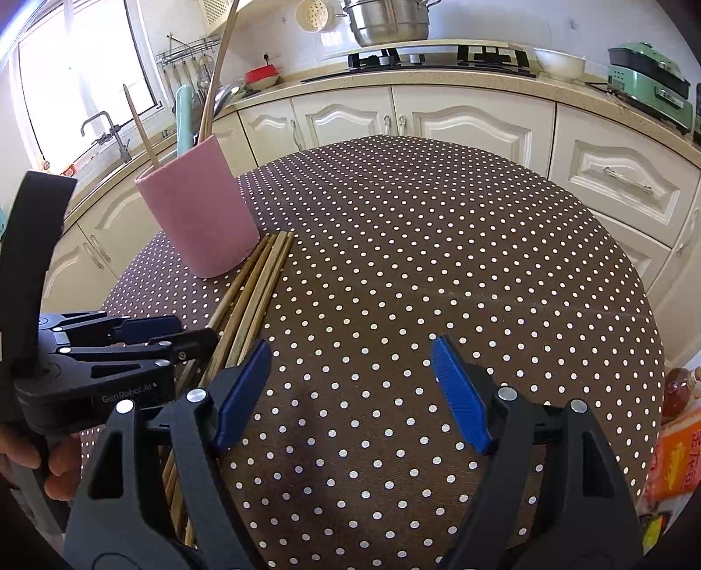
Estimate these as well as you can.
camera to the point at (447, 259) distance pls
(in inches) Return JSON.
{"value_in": 7.2}

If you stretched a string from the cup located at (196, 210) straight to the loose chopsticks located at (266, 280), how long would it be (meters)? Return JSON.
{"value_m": 0.081}

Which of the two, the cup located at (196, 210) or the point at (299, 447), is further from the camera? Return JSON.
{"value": "cup located at (196, 210)"}

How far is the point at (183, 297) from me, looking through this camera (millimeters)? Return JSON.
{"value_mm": 218}

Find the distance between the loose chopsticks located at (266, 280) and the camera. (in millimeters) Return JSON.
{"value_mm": 199}

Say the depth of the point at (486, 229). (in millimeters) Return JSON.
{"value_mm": 197}

